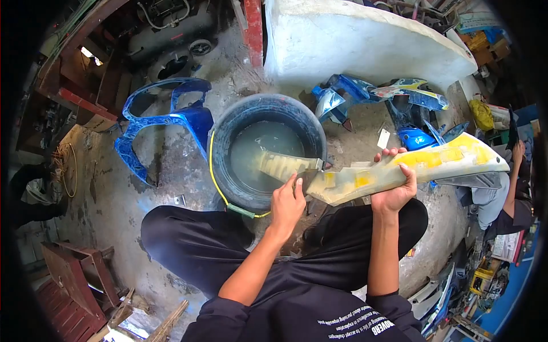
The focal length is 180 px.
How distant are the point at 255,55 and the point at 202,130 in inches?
14.77

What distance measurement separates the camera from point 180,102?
0.72m

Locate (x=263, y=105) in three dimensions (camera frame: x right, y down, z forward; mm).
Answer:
(-43, -220, 509)

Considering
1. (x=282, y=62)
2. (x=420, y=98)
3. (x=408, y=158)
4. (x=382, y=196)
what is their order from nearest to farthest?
1. (x=408, y=158)
2. (x=382, y=196)
3. (x=282, y=62)
4. (x=420, y=98)

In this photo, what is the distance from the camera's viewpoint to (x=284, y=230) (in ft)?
1.21

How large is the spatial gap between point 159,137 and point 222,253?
2.291ft

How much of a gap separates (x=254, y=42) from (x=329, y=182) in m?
0.56

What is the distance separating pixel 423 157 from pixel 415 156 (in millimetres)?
18

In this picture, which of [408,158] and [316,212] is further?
[316,212]

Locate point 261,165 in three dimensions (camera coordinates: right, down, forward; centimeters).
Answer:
(-5.3, -3.8, 59.9)

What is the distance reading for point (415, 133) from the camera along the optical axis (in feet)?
2.05

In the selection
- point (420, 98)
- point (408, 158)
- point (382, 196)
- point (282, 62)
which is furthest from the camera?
point (420, 98)

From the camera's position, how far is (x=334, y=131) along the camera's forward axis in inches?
28.37

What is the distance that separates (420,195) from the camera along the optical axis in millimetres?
725

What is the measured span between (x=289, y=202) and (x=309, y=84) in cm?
53.0

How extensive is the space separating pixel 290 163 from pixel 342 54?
415 mm

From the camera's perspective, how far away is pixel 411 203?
31.2cm

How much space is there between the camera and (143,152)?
720 millimetres

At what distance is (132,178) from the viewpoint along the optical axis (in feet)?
2.32

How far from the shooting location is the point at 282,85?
2.046ft

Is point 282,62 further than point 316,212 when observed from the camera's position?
No

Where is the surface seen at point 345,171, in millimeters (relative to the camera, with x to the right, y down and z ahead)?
(142, -12, 347)
